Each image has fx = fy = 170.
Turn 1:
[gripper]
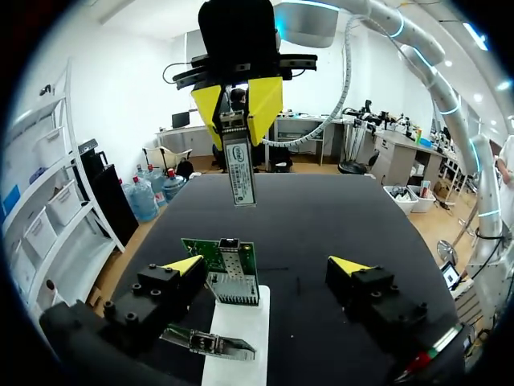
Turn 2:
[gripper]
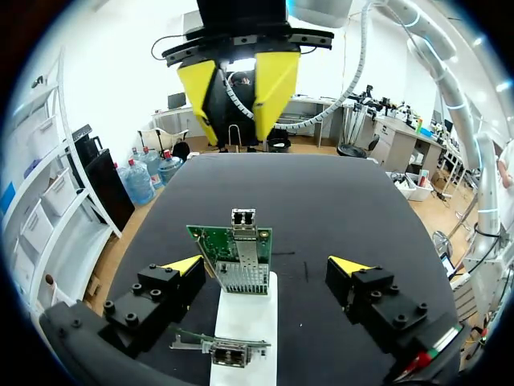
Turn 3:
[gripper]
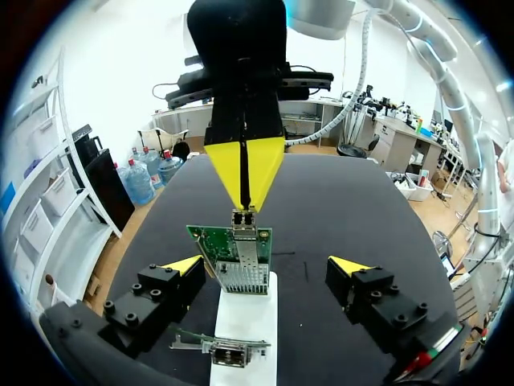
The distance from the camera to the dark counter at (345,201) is 0.37 meters.
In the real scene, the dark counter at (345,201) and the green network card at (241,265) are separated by 0.31 meters, point to point.
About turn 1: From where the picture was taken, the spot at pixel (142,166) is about 1.91 meters away.
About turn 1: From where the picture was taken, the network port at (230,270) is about 0.15 meters away.
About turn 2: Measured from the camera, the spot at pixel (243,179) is 0.43 meters away.
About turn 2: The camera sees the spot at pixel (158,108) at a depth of 2.08 meters.
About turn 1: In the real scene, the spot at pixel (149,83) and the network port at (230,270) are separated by 2.90 meters, point to point.
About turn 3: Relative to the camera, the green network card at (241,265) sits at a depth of 0.15 meters.
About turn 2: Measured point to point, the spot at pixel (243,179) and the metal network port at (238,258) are 0.31 meters apart.
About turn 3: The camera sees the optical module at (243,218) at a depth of 0.11 meters.
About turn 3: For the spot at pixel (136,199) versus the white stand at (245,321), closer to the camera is the white stand at (245,321).
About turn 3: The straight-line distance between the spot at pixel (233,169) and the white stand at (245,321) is 0.19 meters.
